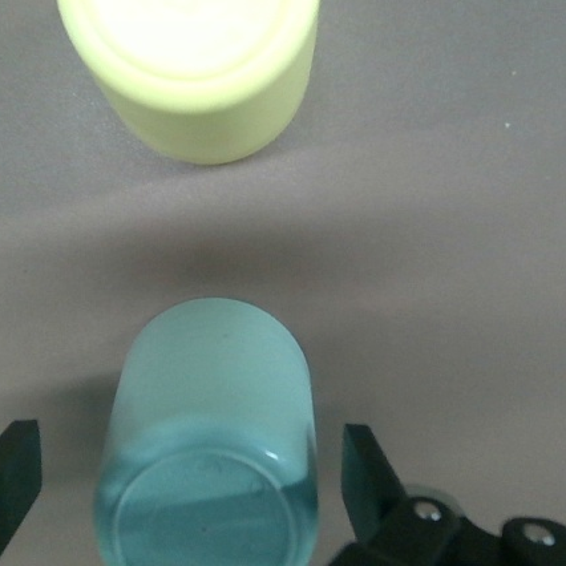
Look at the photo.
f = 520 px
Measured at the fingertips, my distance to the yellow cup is 4.8 inches.
